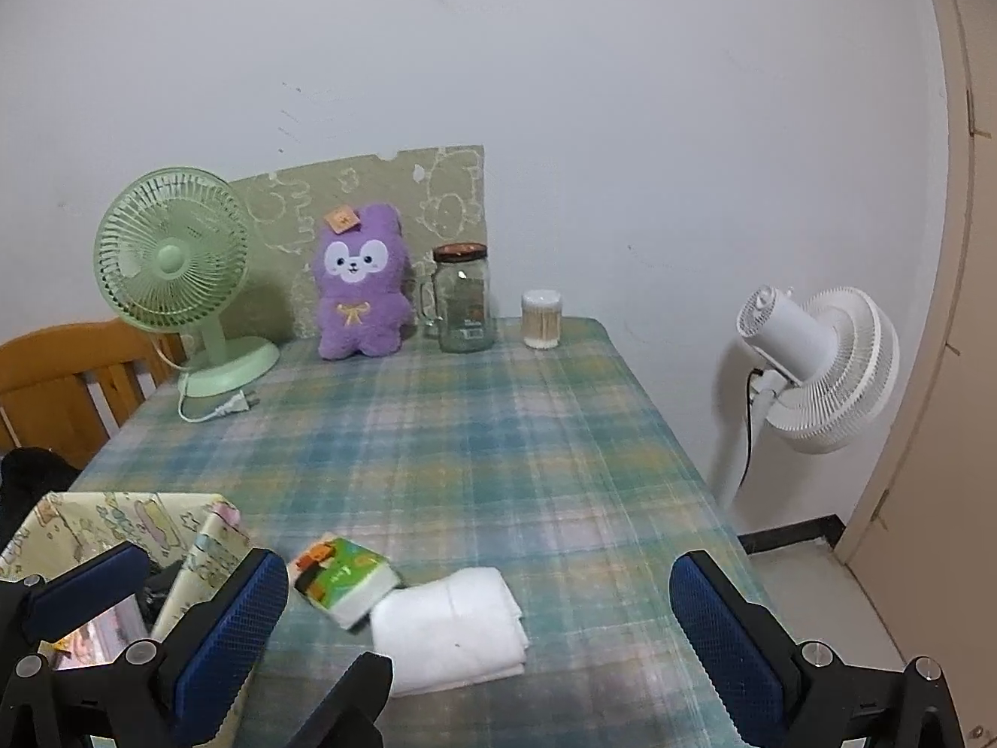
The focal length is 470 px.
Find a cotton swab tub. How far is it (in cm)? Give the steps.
Position in the image: (542, 319)
Edges: (541, 289), (541, 349)
Size in the image = 349 − 289 = 60 px
Physical size ≈ 8.3 cm
Depth = focal length × physical size / size in the image = 470 × 8.3 / 60 = 65.0 cm
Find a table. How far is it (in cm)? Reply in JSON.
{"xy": [481, 446], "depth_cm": 45.2}
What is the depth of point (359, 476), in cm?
42.2
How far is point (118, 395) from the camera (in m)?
0.730
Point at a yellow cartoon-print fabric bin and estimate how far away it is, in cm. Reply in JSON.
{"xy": [210, 558], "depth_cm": 22.2}
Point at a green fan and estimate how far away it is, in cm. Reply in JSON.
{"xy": [176, 264], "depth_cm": 44.7}
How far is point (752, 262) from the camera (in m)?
0.687
